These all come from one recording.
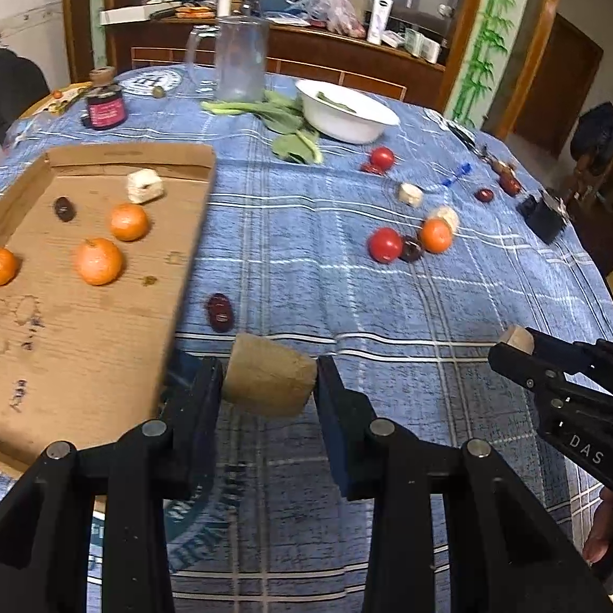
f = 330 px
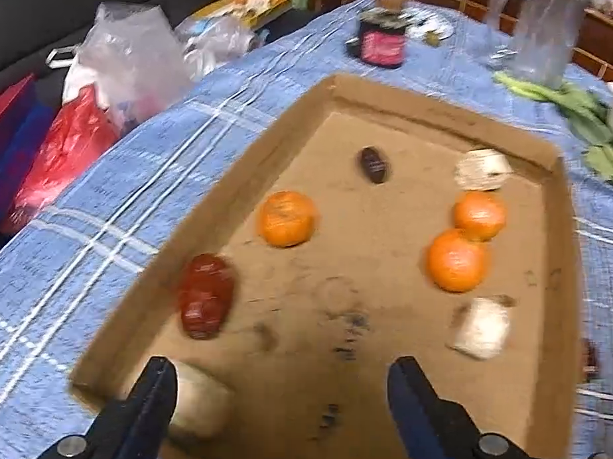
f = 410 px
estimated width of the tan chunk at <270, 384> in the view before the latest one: 3.0 cm
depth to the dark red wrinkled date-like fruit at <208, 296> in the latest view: 18.9 cm
